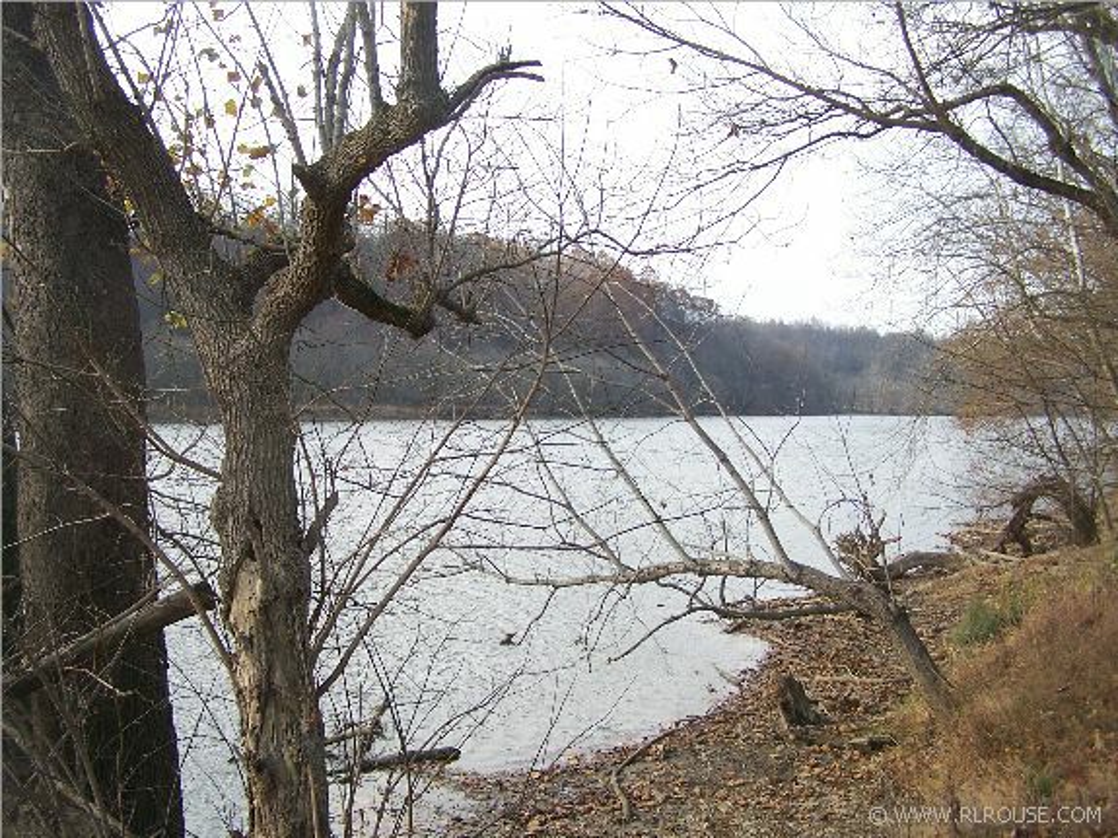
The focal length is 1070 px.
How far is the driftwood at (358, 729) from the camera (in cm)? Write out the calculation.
Edges: (325, 746), (387, 709)
True size ≈ 28.0 cm
Apparent size = √((387 − 325)² + (746 − 709)²) = 72 px
Depth = focal length × true size ÷ apparent size = 1070 × 28.0 ÷ 72 = 416.1 cm
